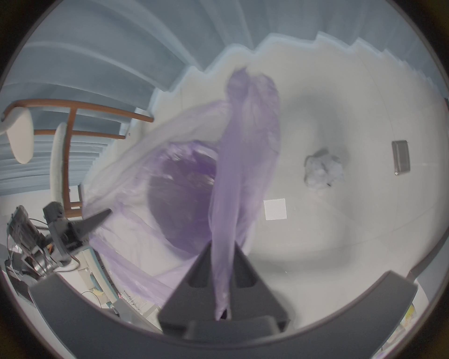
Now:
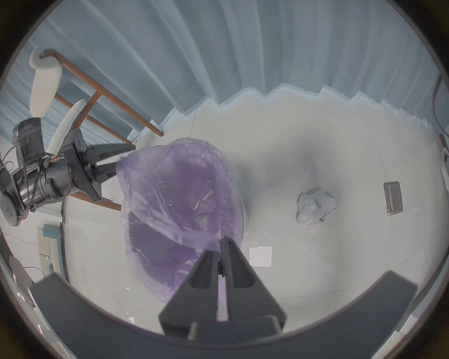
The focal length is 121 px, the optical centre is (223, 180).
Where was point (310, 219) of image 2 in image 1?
[318, 183]
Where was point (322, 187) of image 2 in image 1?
[329, 147]
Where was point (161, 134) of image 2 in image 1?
[151, 119]
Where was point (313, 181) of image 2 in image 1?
[319, 142]
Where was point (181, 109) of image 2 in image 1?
[164, 87]
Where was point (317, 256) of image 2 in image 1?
[327, 216]
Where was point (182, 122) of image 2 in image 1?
[169, 100]
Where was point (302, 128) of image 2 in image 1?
[302, 83]
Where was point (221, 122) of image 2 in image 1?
[211, 91]
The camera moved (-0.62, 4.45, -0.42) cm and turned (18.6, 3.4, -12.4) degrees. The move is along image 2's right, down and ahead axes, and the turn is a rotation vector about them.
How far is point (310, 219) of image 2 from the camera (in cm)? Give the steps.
In image 1: (318, 183)
Lens distortion: too large to triangulate
Depth ≈ 25.8 cm
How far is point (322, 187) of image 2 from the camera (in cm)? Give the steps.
In image 1: (329, 147)
Lens distortion: too large to triangulate
Depth ≈ 30.7 cm
